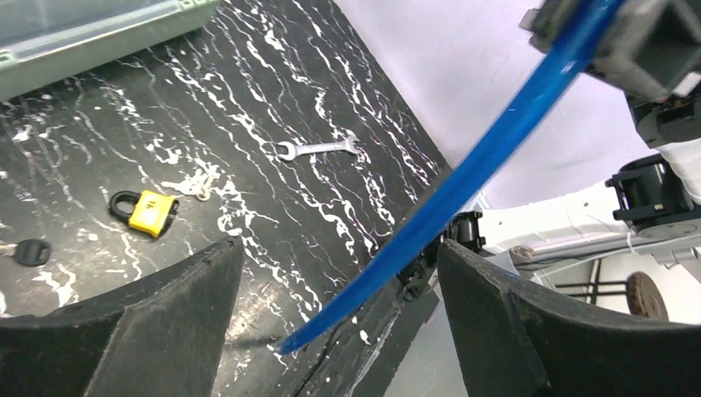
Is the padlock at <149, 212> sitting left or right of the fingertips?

left

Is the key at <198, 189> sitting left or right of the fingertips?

left

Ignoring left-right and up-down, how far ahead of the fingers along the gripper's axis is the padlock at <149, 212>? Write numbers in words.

one hundred seventy-one millimetres

